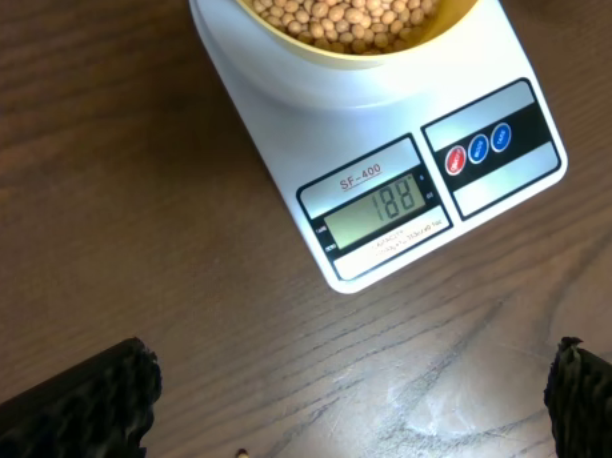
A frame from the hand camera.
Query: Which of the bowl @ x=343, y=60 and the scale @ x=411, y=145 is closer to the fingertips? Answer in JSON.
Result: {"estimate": "bowl"}
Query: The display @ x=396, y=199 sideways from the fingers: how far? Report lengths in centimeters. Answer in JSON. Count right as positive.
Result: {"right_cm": 2.0}
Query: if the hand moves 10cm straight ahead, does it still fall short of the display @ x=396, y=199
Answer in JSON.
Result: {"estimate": true}
